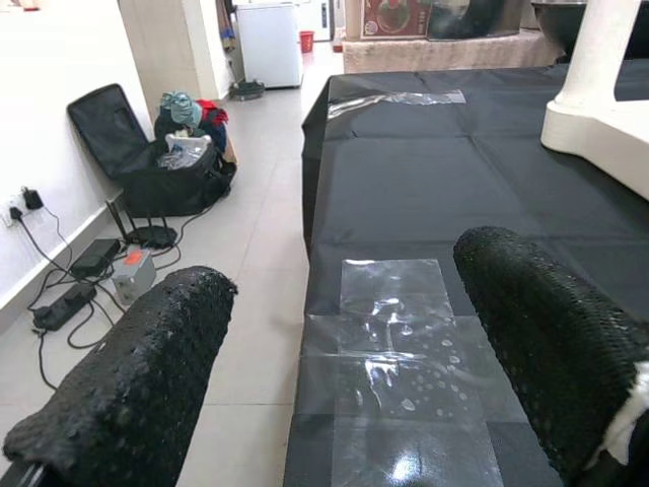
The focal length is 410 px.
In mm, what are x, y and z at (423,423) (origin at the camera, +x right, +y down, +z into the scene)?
(39, 73, 168)

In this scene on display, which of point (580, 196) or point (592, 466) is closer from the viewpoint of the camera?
point (592, 466)

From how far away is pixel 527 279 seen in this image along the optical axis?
74mm

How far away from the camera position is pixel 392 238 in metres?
0.288

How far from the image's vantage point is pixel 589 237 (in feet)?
0.899

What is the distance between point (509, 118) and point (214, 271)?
485 mm

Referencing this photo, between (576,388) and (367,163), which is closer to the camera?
(576,388)

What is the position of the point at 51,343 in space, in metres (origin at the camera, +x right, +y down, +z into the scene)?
(-0.843, 0.307, 1.270)

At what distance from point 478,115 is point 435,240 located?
29.1 cm

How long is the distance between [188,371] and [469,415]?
13.4 centimetres

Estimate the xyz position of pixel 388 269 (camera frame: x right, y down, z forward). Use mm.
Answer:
(38, 16, 258)

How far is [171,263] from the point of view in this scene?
1.574 m

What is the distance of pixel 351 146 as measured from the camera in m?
0.443

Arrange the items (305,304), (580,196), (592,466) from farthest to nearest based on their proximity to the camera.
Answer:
1. (580,196)
2. (305,304)
3. (592,466)

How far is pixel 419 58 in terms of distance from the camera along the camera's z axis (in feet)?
3.921

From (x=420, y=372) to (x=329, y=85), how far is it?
2.084 ft

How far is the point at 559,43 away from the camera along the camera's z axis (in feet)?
3.064

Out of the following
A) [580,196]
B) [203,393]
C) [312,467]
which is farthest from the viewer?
[580,196]

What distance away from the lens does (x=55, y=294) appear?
1.458 meters

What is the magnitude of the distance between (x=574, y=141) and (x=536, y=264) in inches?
14.89

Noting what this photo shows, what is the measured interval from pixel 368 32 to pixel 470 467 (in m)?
1.262

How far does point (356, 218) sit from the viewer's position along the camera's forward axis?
316mm

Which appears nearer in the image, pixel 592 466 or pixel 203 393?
pixel 592 466
